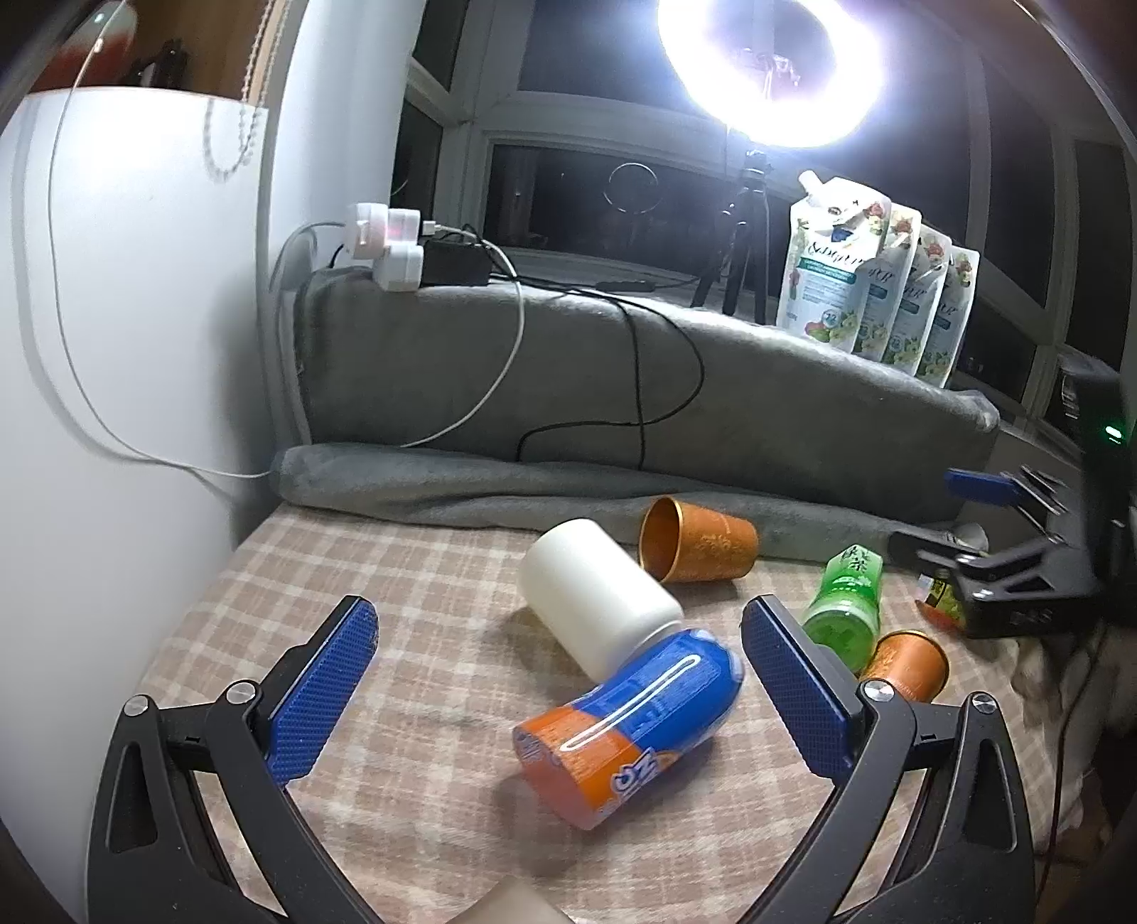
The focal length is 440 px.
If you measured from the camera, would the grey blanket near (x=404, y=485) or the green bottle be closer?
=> the green bottle
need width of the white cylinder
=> approximately 2.6 inches
